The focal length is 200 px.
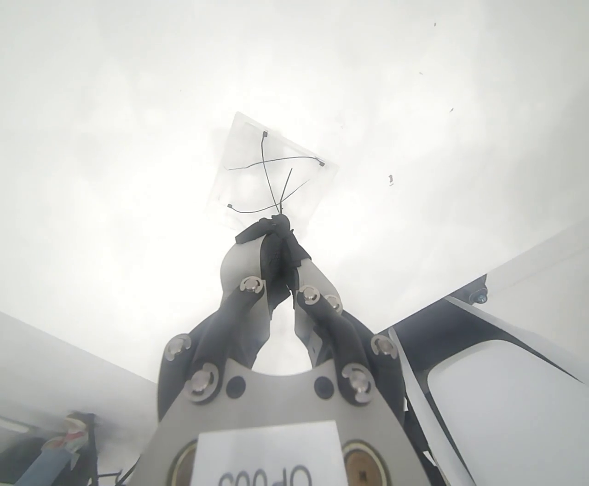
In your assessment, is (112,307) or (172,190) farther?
(112,307)

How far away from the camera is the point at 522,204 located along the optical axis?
0.24m

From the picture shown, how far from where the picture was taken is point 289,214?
9.24 inches

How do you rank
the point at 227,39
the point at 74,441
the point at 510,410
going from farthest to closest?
the point at 74,441 → the point at 510,410 → the point at 227,39

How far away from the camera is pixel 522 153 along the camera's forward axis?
21.6 cm

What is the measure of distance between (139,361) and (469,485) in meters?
0.46

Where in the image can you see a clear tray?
(244, 147)

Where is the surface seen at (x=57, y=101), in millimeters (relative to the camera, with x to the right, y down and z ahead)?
(-199, -124, 181)

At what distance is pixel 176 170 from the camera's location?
20.9cm

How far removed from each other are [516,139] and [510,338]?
31.7cm

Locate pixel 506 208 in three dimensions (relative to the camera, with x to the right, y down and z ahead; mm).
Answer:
(265, -39, 243)

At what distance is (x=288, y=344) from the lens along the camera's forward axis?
0.33 meters

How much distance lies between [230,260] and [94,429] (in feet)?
8.52

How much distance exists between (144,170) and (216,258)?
0.390 feet

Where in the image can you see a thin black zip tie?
[278,209]

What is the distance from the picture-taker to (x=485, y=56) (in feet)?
0.59

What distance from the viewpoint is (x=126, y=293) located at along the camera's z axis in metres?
0.27

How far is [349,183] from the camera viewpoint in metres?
0.22

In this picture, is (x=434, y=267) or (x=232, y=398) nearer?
(x=232, y=398)
